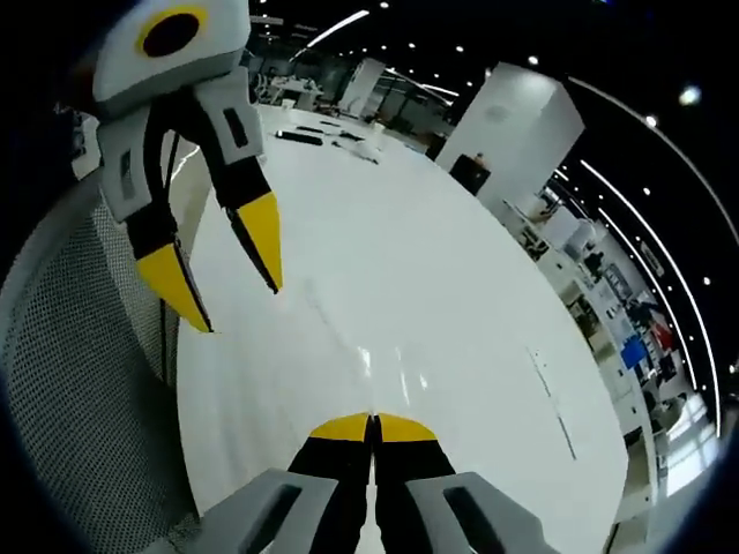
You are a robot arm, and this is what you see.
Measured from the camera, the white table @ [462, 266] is 52.7 centimeters away.
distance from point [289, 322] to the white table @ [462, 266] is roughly 41.6 centimeters
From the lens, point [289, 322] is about 25.1 centimeters away.
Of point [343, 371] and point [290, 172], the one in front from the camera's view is point [343, 371].
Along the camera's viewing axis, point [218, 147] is 8.4 centimeters out.
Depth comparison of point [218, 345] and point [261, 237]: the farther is point [218, 345].
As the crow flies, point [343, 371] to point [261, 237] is 17.4 centimeters.
